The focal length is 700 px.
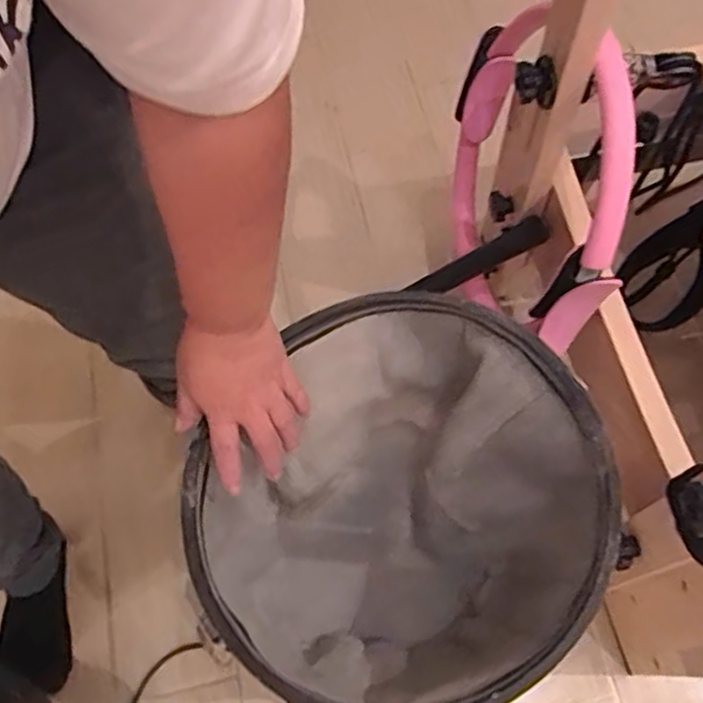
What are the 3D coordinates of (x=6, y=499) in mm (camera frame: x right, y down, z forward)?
(-347, 149, 717)

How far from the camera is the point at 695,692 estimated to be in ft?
2.793

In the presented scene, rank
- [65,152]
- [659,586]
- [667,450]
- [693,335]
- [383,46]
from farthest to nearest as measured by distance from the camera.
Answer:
1. [383,46]
2. [693,335]
3. [659,586]
4. [667,450]
5. [65,152]

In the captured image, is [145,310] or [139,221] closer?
[139,221]

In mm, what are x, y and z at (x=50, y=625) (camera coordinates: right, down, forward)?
(-382, 348, 903)

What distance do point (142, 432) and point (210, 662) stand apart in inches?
12.97

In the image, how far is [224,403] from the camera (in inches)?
19.92

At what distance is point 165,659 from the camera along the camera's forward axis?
0.887 meters

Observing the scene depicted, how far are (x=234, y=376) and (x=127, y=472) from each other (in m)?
0.567

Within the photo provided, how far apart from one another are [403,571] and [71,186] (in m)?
0.478

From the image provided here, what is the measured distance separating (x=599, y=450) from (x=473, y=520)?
0.161 metres

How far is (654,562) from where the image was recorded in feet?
2.142

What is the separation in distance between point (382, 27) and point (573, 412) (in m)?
1.037

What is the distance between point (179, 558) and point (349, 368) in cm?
48.5

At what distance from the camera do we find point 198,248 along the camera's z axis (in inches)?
16.18

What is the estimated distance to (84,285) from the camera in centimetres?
61.5

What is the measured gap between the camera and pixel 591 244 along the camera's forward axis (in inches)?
25.62

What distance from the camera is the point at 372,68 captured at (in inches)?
50.43

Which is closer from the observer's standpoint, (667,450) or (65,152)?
(65,152)

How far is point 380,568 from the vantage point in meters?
0.723

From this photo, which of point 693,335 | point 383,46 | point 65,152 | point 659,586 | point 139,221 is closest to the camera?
point 65,152

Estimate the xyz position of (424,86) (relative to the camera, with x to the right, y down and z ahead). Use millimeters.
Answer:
(132, -479, 1260)

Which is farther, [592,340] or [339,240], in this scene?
[339,240]
